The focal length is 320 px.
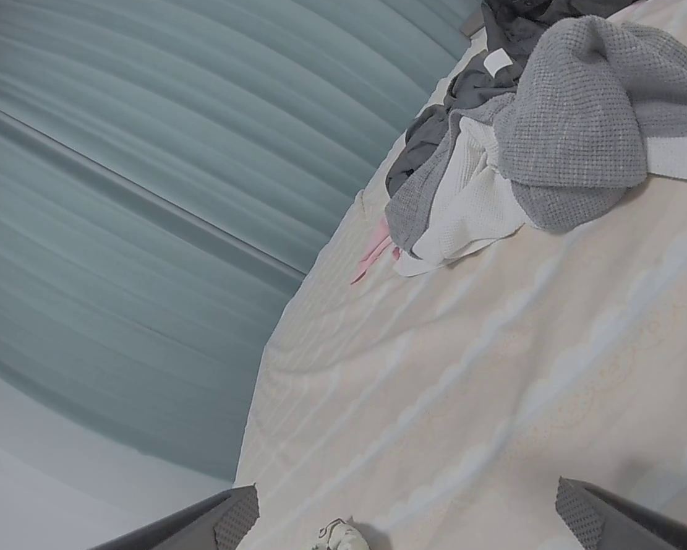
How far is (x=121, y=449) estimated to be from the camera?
1.743 m

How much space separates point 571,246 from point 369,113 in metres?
1.310

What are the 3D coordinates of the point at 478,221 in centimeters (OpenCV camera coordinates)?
(11.8, -5.0, 26.9)

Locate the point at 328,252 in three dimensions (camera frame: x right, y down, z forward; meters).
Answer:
(-0.050, -0.074, 1.077)

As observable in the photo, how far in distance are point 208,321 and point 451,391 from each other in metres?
1.573

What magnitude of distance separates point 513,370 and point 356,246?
1.967 ft

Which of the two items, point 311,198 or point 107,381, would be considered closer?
point 311,198

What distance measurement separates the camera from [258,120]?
1.295 meters

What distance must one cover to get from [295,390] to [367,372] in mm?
297

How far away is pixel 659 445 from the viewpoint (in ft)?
0.257

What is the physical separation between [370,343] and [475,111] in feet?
0.933

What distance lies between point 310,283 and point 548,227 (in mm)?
953

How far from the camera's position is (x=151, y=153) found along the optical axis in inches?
50.96

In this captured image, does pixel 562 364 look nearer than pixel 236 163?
Yes

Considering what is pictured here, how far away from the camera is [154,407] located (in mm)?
1713

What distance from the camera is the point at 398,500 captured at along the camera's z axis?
206 millimetres

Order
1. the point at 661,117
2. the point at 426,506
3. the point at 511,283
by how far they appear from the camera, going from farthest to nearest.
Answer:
the point at 511,283 → the point at 426,506 → the point at 661,117

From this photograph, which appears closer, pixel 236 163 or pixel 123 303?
pixel 236 163

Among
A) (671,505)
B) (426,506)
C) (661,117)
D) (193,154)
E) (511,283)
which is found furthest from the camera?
(193,154)

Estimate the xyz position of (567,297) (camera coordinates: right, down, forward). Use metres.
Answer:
(0.136, 0.010, 0.166)

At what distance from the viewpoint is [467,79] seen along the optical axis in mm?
306

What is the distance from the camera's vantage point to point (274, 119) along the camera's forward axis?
1299 millimetres

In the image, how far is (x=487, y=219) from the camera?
0.263 meters
